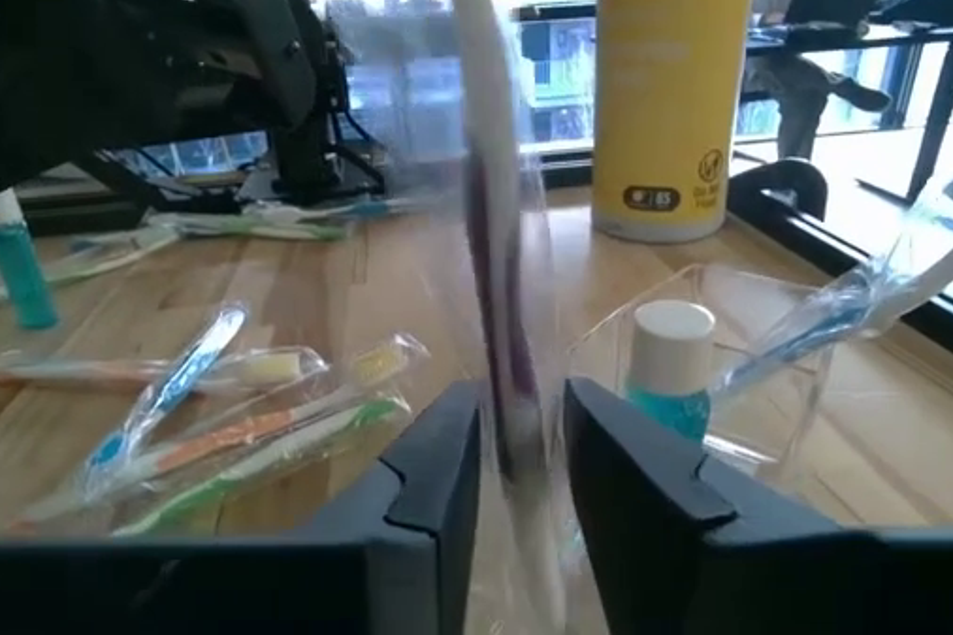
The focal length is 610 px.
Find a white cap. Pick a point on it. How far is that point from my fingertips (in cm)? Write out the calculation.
Where the fingertips would meet: pixel (530, 398), depth ≈ 10.9 cm
White cap: pixel (671, 370), depth ≈ 16.8 cm
Ahead = object depth − fingertip depth = 16.8 − 10.9 = 5.9 cm
Right of the fingertips ≈ 4.5 cm
Down from the fingertips ≈ 0.2 cm
Total distance = √(ahead² + right² + down²) = √(5.9² + 4.5² + 0.2²) = 7.4 cm
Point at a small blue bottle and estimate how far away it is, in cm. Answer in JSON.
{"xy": [4, 211], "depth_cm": 37.0}
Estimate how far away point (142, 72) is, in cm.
18.4
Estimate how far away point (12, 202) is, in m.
0.373
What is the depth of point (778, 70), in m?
2.437
